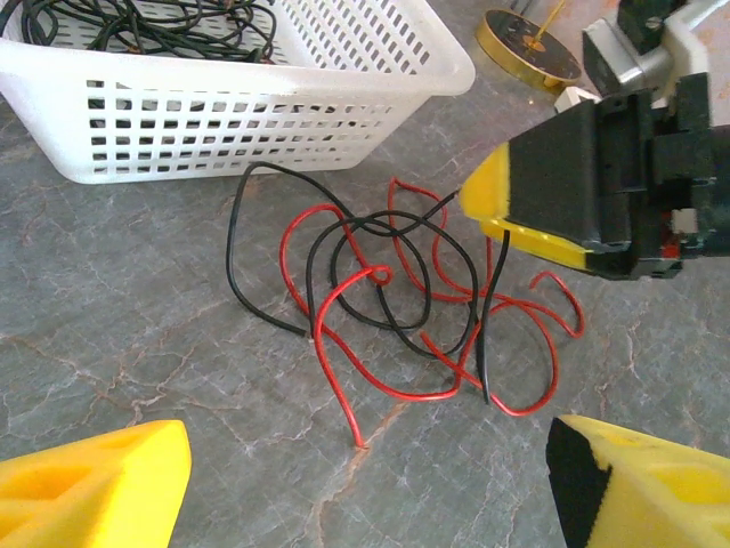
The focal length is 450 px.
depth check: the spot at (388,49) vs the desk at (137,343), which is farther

The spot at (388,49)

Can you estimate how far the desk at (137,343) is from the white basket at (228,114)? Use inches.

About 4.7 inches

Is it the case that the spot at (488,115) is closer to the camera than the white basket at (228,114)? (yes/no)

No

